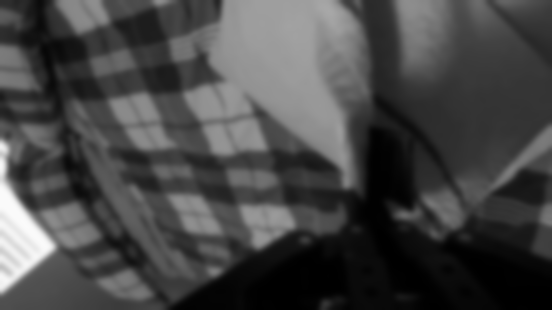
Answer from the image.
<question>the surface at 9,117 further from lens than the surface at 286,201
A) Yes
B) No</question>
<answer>A) Yes</answer>
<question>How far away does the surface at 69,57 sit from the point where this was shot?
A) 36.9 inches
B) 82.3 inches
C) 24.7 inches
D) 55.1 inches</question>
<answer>A) 36.9 inches</answer>
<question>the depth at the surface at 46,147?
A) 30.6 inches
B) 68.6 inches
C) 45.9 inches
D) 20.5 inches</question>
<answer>C) 45.9 inches</answer>
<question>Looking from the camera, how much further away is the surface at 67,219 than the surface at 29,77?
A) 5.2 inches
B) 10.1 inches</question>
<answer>B) 10.1 inches</answer>
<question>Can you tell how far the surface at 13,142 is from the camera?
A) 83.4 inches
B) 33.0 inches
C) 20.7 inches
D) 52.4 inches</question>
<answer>D) 52.4 inches</answer>
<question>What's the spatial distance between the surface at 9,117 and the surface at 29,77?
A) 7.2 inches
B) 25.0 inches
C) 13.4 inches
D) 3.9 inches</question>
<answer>A) 7.2 inches</answer>
